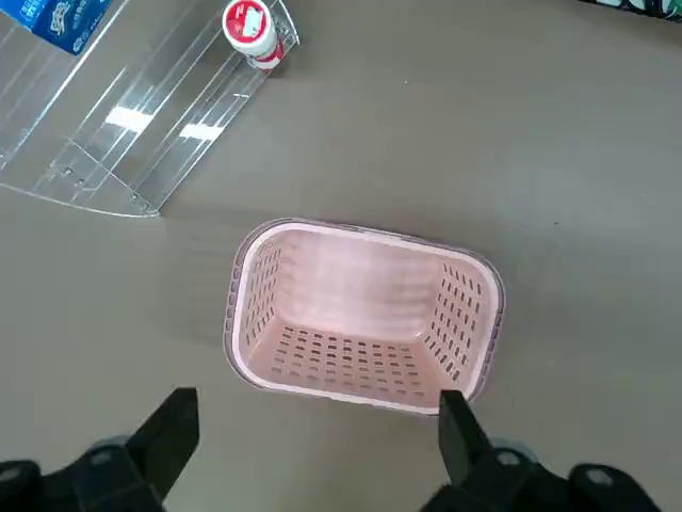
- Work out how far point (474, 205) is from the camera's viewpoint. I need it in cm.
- Point (474, 205) sits about 60.8 cm away.
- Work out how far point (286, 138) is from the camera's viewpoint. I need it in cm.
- Point (286, 138) sits about 58.4 cm away.
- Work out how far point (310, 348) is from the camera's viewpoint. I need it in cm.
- Point (310, 348) sits about 57.2 cm away.
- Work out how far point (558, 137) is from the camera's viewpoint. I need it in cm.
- Point (558, 137) sits about 59.2 cm away.
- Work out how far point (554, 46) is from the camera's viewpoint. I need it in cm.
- Point (554, 46) sits about 56.9 cm away.
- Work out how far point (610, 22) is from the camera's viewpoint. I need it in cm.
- Point (610, 22) sits about 56.5 cm away.
